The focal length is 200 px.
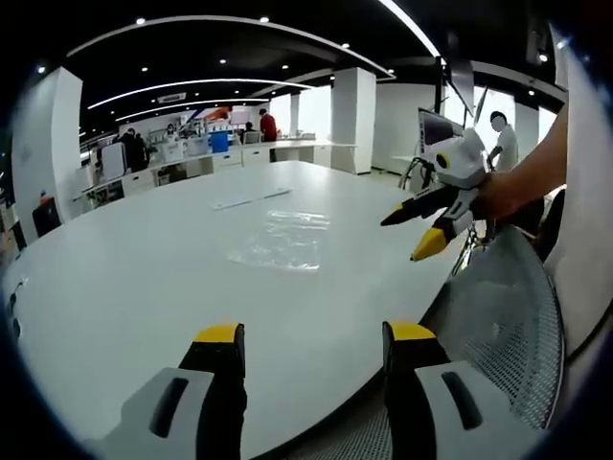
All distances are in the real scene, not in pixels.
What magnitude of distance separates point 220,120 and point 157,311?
7.045 m

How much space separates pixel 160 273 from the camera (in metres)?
0.299

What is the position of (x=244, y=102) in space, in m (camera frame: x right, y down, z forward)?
(-2.423, -4.588, 5.912)

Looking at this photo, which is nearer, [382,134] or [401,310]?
[401,310]

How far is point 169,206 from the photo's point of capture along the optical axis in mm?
599

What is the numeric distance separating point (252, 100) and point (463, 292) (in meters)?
7.751

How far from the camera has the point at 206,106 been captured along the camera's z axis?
5.502 meters

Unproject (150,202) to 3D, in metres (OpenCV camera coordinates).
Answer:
(-0.674, -0.114, 0.640)

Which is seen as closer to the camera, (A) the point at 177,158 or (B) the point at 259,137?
(A) the point at 177,158

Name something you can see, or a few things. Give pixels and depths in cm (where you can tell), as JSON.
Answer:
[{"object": "clear plastic zip bag", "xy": [278, 251]}, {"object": "thin pale strip", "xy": [246, 200], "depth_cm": 63.8}]

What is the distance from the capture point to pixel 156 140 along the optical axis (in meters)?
4.453

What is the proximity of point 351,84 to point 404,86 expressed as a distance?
1.403 m

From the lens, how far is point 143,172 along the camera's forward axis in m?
1.631

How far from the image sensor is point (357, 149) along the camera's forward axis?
13.853 ft

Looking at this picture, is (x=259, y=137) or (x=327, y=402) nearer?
(x=327, y=402)

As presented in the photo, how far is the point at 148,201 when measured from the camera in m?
0.653

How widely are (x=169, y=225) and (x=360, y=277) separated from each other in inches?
20.42

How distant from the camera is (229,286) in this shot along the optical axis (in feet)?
0.974
